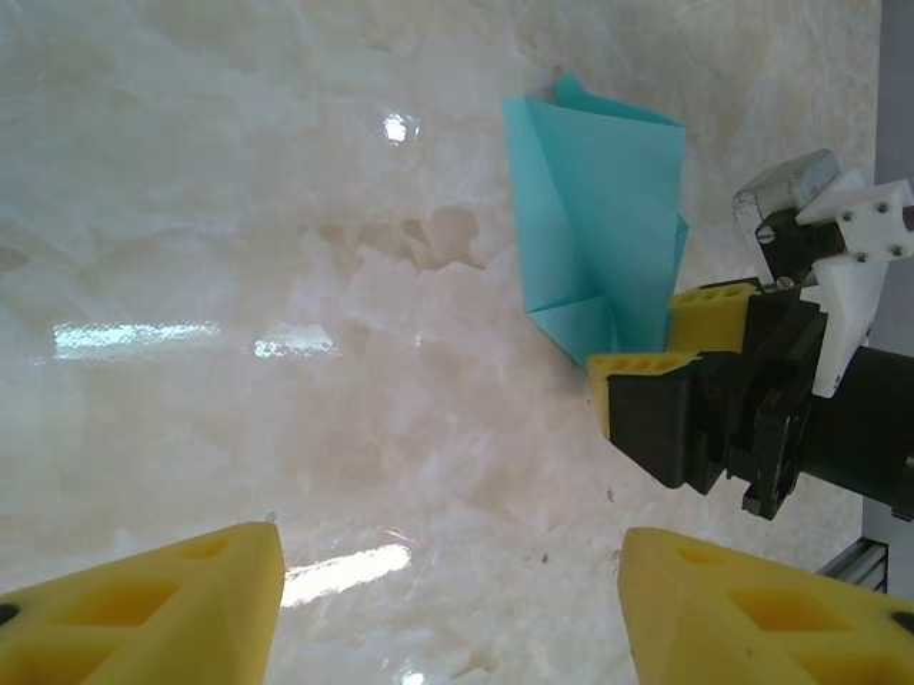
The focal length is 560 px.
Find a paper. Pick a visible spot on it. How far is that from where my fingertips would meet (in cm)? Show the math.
Where the fingertips would meet: pixel (452, 552), depth ≈ 9.4 cm
Paper: pixel (593, 214), depth ≈ 27.7 cm
Ahead = object depth - fingertip depth = 27.7 - 9.4 = 18.3 cm
Right of the fingertips ≈ 7.1 cm
Down from the fingertips ≈ -10.0 cm
Total distance = √(ahead² + right² + down²) = √(18.3² + 7.1² + (-10.0)²) = 22.0 cm
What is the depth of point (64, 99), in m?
0.153
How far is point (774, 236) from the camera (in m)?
0.188
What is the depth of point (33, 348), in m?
0.152
